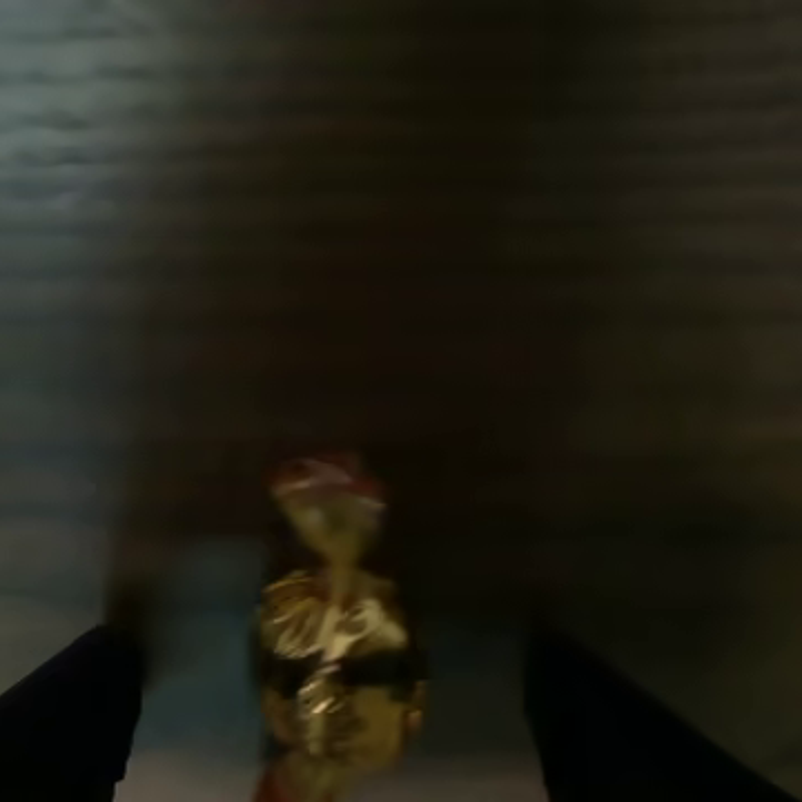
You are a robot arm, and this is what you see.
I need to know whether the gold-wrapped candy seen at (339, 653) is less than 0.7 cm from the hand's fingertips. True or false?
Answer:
False.
